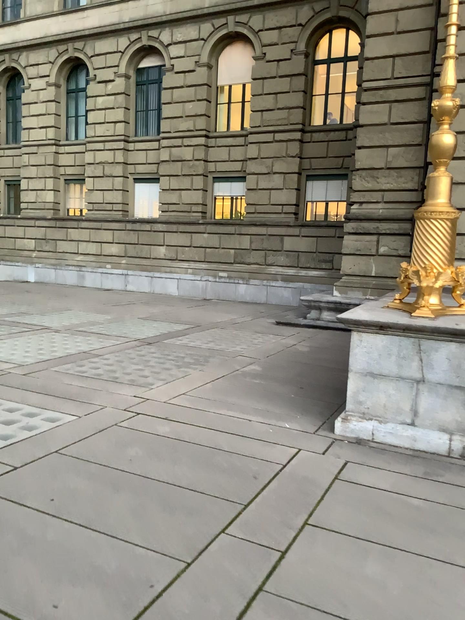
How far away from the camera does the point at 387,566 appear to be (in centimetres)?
281

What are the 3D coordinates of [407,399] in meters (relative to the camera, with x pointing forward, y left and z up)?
(4.65, -1.59, -0.87)

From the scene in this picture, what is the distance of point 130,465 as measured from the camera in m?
3.90

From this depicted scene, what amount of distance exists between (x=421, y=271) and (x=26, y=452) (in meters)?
3.77

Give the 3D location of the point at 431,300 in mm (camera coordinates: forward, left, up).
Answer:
(4719, -1831, 26)

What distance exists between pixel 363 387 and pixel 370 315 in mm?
688

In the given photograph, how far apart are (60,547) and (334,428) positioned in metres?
2.80

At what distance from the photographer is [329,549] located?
9.66ft

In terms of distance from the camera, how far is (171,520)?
315cm

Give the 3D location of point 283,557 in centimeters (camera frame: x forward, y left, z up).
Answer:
(285, -29, -141)

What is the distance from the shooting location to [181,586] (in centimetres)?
255

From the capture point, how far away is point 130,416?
194 inches

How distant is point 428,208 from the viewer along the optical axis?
4.82 m

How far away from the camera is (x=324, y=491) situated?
12.0ft

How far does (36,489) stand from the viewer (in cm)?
346

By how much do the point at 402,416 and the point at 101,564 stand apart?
3.02 meters

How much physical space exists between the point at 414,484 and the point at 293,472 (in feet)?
2.96
